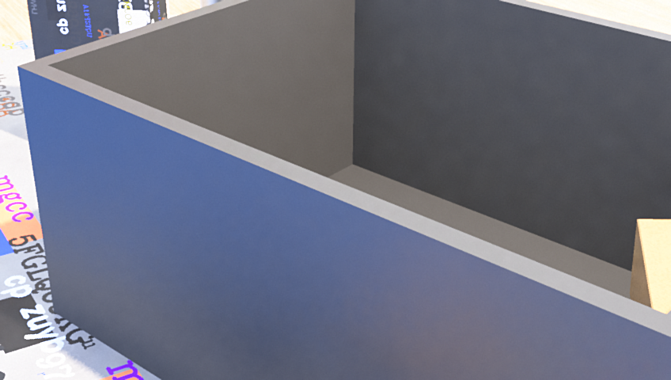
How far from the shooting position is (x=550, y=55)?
68.8 cm

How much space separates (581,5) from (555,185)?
2.71 meters

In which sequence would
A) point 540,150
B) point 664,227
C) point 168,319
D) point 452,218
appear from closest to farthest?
1. point 168,319
2. point 664,227
3. point 540,150
4. point 452,218

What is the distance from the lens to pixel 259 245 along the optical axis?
49.6cm

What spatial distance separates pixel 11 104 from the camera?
96.3 cm

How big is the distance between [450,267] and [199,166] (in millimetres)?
151

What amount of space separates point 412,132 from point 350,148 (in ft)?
0.22

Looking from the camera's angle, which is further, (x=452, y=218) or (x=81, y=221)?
(x=452, y=218)

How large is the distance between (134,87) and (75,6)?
0.683 ft

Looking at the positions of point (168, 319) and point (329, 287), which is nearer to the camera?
point (329, 287)

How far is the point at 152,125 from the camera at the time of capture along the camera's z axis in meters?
0.52

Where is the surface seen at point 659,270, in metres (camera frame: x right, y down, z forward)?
(0.183, 0.045, 0.580)

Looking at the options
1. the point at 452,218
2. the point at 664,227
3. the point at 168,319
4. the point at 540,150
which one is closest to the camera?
the point at 168,319

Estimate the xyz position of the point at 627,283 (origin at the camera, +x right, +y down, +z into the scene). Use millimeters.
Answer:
(198, 63, 693)

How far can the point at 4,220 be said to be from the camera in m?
0.77

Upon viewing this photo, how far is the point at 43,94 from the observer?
57.7cm

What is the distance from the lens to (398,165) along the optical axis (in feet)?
2.68

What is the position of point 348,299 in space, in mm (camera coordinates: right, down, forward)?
(6, 50, 466)

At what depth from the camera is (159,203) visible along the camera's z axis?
540mm

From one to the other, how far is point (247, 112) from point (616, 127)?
25.4cm

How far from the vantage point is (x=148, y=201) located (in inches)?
21.50

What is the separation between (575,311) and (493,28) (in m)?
0.36

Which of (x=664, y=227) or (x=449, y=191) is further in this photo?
(x=449, y=191)
